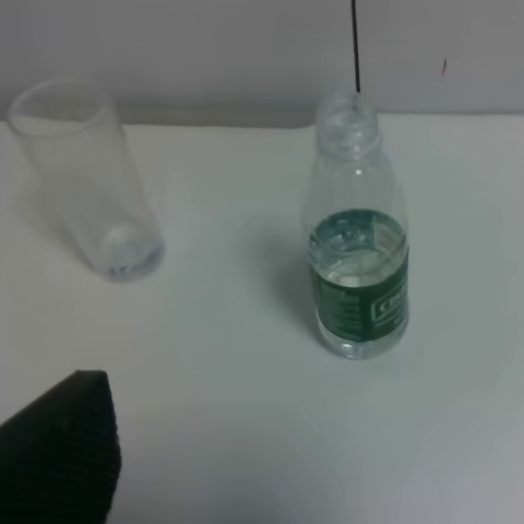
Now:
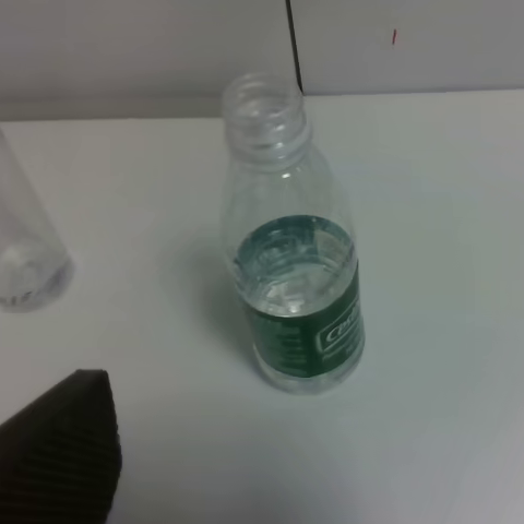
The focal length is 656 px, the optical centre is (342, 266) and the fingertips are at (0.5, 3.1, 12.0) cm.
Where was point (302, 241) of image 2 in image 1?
[362, 231]
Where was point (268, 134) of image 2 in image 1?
[348, 139]
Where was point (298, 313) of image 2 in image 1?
[359, 285]
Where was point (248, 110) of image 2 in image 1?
[334, 121]
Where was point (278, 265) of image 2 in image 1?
[341, 250]
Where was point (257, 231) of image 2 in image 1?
[332, 216]
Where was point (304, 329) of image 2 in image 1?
[362, 298]
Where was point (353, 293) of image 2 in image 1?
[403, 273]
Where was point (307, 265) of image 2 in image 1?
[363, 251]
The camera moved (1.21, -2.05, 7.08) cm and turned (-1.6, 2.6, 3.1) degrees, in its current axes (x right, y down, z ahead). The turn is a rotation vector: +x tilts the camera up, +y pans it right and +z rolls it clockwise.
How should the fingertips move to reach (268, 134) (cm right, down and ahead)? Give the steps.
In image 1: (348, 139)
Lens distortion: small
With the camera's turn undone = (348, 139) rotated by (1.6, -2.6, -3.1) degrees = (311, 120)
Parallax in x = 311 − 268 = 43 px
Pixels from centre = 311 − 342 = -31 px
Depth = (focal length × move right − pixels from centre × move ahead) / parallax = (656 × 1.21 − (-31) × 7.08) / 43 = (793.76 − (-219.48)) / 43 = 1013.24 / 43 = 23.6 cm
Right of the camera = (x − centre x) × depth / focal length = (268 − 342) × 23.6 / 656 = -2.7 cm
Down from the camera = (y − centre y) × depth / focal length = (134 − 266) × 23.6 / 656 = -4.7 cm
Offset = (right, down, depth) − fingertips = (-2.7, -4.7, 23.6) − (0.5, 3.1, 12.0) = (-3.2, -7.8, 11.6) cm
Between the fingers? no
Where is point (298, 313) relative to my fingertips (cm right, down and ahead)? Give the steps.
In image 1: (359, 285)
Lens distortion: small
With the camera's turn undone = (359, 285) rotated by (1.6, -2.6, -3.1) degrees = (330, 267)
Parallax in y = 267 − 313 = -46 px
Pixels from centre = 267 − 266 = 1 px
Depth = (focal length × move down − pixels from centre × move ahead) / parallax = (656 × (-2.05) − 1 × 7.08) / (-46) = (-1344.8 − 7.08) / (-46) = -1351.88 / (-46) = 29.4 cm
Right of the camera = (x − centre x) × depth / focal length = (298 − 342) × 29.4 / 656 = -2.0 cm
Down from the camera = (y − centre y) × depth / focal length = (313 − 266) × 29.4 / 656 = 2.1 cm
Offset = (right, down, depth) − fingertips = (-2.0, 2.1, 29.4) − (0.5, 3.1, 12.0) = (-2.5, -1.0, 17.4) cm
Between the fingers? no
